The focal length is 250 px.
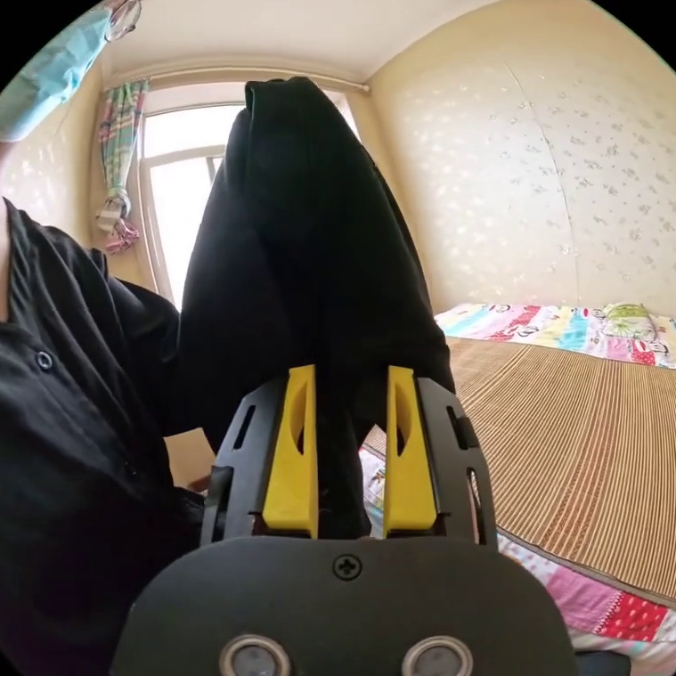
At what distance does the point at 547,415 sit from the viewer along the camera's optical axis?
1.615 ft

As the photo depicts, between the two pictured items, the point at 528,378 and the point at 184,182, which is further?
the point at 184,182

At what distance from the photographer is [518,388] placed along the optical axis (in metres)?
0.644

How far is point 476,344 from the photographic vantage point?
107.9cm

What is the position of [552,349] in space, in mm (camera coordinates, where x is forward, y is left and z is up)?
(789, -869, -15)

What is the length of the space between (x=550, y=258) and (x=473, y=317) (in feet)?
2.313

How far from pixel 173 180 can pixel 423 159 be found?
6.641 feet

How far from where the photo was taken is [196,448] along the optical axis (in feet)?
5.102

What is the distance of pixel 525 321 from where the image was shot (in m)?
1.216

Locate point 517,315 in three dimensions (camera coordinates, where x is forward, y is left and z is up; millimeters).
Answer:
(1328, -1120, 174)

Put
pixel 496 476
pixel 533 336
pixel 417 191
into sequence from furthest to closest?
1. pixel 417 191
2. pixel 533 336
3. pixel 496 476

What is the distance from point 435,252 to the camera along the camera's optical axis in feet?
6.811

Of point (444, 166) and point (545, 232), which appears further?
point (444, 166)

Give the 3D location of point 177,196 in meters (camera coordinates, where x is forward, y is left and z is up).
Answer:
(1.530, 1.202, 1.110)

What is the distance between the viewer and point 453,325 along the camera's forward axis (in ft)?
4.794

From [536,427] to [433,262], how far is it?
6.333 feet

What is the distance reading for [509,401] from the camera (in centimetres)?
60.5

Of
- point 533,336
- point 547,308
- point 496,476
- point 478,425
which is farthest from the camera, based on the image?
point 547,308

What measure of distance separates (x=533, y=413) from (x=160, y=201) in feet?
7.954

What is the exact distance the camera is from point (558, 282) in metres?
1.258

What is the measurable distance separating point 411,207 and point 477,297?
102.6cm

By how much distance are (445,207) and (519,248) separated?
70.2 cm

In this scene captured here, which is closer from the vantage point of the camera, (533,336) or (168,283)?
(533,336)
